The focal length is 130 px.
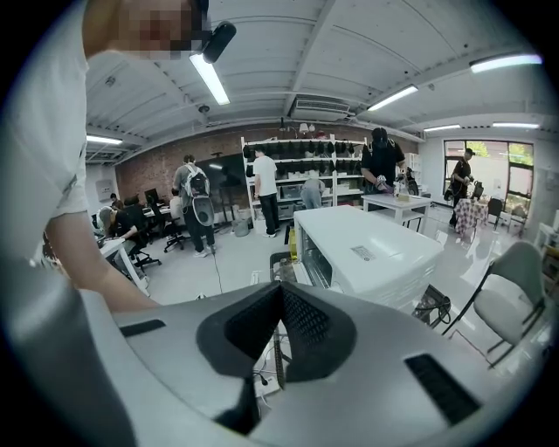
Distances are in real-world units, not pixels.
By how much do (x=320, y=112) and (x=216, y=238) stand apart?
12.948 ft

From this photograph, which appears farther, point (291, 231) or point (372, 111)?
point (372, 111)

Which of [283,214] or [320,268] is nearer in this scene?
[320,268]

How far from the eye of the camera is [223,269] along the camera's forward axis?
1.828m

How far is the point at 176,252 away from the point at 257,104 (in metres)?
3.874

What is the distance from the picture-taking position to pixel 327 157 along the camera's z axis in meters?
2.937

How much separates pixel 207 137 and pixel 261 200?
8.267 feet

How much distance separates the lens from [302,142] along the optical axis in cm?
275.8

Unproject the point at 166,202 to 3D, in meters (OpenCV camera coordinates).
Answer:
(-3.490, -0.446, 3.222)

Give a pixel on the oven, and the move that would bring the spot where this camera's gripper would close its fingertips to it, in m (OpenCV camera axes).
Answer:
[366,248], offset (0.184, 0.011, 0.138)

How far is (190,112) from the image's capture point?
2232 mm

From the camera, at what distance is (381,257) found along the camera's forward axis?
208 mm

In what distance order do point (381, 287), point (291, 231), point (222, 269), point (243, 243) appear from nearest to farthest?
1. point (381, 287)
2. point (291, 231)
3. point (222, 269)
4. point (243, 243)

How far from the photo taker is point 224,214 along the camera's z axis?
11.522 ft

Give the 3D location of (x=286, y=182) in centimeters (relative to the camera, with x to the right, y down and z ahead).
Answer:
(12.2, -82.8, 306.2)

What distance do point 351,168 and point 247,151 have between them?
264.1cm

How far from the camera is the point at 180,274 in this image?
1.677m

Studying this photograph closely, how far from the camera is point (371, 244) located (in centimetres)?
25.2
